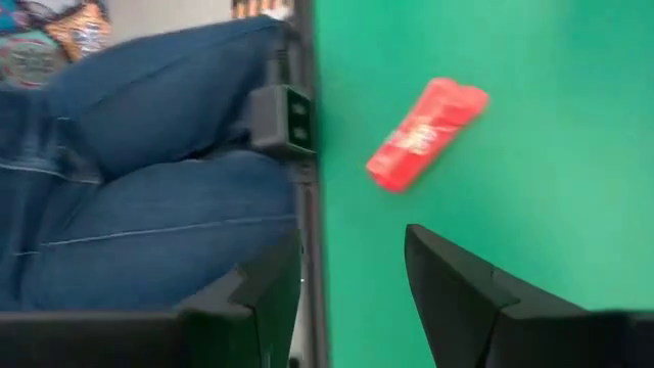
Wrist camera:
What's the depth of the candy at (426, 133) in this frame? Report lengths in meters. Roughly 0.212 meters from the viewpoint.
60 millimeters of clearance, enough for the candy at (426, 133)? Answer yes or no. Yes
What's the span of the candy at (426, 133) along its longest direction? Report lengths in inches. I'd guess 3.3 inches.
